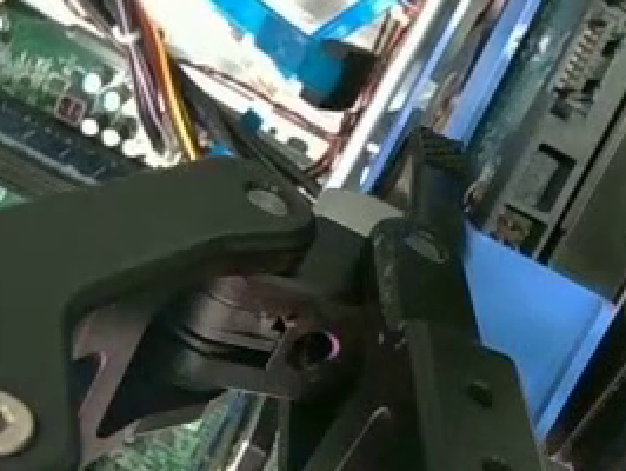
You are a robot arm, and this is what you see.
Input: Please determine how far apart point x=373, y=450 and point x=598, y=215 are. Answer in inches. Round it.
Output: 2 inches
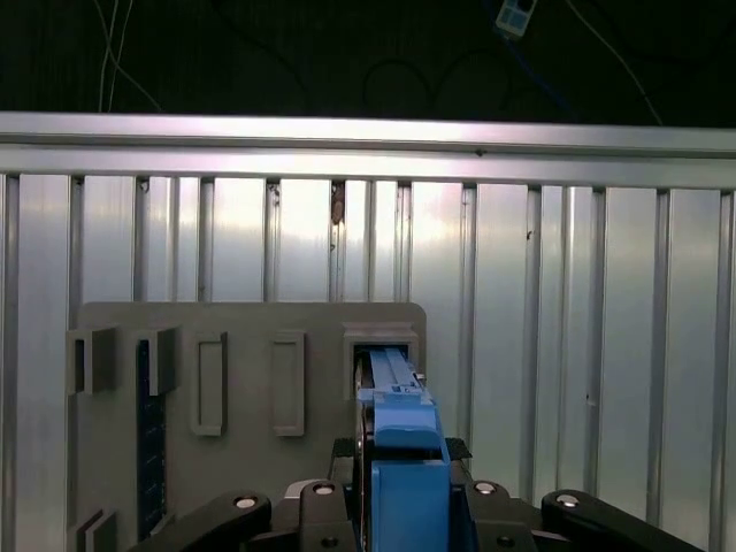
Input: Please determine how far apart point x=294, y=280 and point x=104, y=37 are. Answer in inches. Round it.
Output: 47 inches
